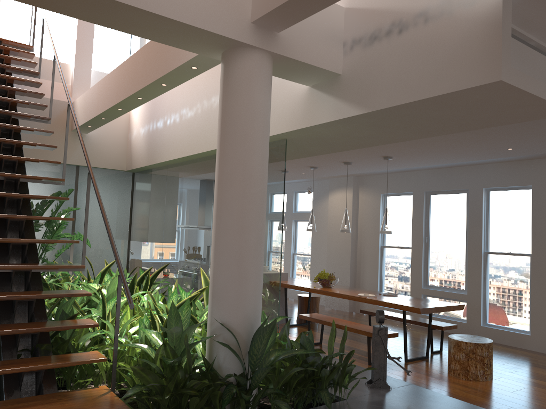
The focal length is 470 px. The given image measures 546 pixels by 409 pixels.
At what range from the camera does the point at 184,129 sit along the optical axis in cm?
522

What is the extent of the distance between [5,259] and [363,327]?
3998 mm

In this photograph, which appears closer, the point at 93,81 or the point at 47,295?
the point at 47,295

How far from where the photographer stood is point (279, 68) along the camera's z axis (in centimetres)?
319

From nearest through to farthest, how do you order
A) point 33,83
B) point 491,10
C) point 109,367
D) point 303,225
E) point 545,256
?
point 491,10, point 109,367, point 33,83, point 545,256, point 303,225

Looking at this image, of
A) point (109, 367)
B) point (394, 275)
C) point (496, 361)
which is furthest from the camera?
point (394, 275)

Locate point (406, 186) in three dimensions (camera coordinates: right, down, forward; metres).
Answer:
(2.41, -0.33, 8.58)

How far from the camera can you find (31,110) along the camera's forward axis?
5989 mm

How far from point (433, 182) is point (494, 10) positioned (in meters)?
5.99

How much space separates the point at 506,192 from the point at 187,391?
632cm

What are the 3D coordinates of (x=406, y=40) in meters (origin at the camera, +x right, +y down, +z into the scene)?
(0.80, -0.98, 2.82)

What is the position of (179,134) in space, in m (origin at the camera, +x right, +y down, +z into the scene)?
(-1.05, -0.79, 5.32)

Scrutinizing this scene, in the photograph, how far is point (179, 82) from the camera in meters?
3.99

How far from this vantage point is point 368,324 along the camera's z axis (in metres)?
8.13

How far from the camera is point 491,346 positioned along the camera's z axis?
5.10 metres

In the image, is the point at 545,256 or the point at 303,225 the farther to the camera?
the point at 303,225

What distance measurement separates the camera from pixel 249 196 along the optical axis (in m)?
2.80

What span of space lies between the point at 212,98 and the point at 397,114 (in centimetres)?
226

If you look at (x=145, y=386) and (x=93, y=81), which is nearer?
(x=145, y=386)

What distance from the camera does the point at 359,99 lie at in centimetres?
310

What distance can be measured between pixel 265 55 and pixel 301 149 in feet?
5.38

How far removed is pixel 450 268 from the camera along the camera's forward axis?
783 centimetres

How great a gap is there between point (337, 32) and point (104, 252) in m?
4.72
